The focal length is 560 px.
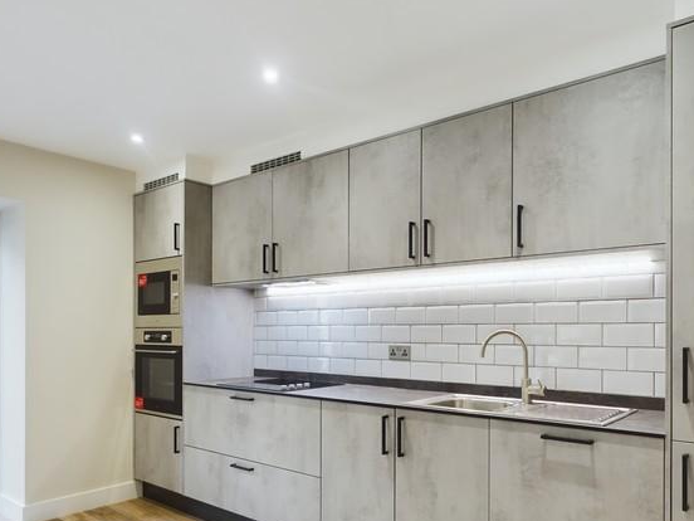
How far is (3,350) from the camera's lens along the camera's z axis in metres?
3.99

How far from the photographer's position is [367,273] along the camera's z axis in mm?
3213

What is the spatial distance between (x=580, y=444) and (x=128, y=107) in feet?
9.57

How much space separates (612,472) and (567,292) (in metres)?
0.99

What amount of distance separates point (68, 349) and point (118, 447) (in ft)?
2.80

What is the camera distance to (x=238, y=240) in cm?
394

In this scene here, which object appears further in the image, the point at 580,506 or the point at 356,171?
the point at 356,171

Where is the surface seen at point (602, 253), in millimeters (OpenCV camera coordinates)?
(1077, -20, 2374)

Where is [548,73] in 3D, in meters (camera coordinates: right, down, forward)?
(0.90, -0.82, 2.62)

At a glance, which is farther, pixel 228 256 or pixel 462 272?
pixel 228 256

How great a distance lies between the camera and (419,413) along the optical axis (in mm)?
2587

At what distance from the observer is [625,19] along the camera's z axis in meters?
2.38

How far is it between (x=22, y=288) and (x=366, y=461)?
269cm

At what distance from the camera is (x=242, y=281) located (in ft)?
12.7

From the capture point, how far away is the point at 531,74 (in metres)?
2.67

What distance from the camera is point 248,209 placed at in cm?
390

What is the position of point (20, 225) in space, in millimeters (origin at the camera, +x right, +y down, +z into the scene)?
(-2231, -221, 3885)

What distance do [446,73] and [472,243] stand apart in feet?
2.80

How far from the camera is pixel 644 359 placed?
2488 mm

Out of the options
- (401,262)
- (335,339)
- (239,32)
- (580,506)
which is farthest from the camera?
(335,339)

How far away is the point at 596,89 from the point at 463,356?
146 centimetres

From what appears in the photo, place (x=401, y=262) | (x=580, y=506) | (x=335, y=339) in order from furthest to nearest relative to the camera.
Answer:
(x=335, y=339) → (x=401, y=262) → (x=580, y=506)

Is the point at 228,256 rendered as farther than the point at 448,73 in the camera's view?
Yes
